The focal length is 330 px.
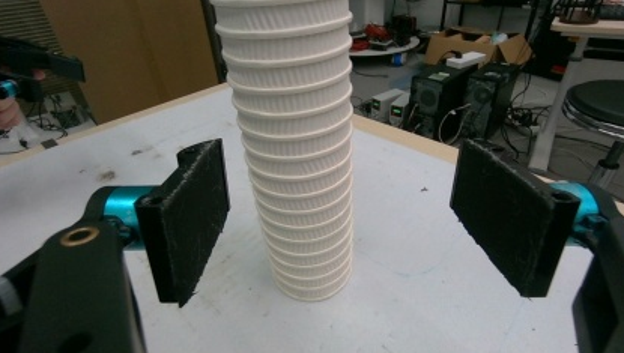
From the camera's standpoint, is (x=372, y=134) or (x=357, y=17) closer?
(x=372, y=134)

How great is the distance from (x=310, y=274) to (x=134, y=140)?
451 millimetres

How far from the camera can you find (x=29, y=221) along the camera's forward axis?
15.89 inches

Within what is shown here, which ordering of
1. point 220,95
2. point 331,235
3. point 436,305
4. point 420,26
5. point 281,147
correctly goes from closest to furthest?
point 281,147 < point 331,235 < point 436,305 < point 220,95 < point 420,26

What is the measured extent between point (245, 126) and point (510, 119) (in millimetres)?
2087

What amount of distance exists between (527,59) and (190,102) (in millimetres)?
2701

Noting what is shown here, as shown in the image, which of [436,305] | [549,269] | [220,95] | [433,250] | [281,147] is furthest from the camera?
[220,95]

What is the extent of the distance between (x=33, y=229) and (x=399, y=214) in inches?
17.05

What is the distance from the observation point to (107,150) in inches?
21.32

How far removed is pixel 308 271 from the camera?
264mm

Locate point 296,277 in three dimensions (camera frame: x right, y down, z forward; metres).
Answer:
(-0.012, 0.083, 0.271)

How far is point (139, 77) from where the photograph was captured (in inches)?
74.06

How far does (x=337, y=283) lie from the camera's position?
0.284 m

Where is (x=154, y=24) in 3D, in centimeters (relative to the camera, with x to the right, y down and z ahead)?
(-88.3, -85.0, 182.3)

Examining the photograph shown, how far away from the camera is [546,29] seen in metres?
2.508

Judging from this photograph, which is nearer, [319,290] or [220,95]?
[319,290]

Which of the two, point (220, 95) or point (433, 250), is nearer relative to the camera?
point (433, 250)

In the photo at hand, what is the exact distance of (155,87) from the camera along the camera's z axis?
1.960 m

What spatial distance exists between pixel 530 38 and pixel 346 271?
3209 millimetres

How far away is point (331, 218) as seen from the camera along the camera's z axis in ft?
0.783

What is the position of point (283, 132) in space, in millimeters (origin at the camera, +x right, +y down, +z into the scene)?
(-17, -26, 192)

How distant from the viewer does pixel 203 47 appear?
2066mm

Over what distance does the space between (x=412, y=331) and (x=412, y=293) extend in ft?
0.115
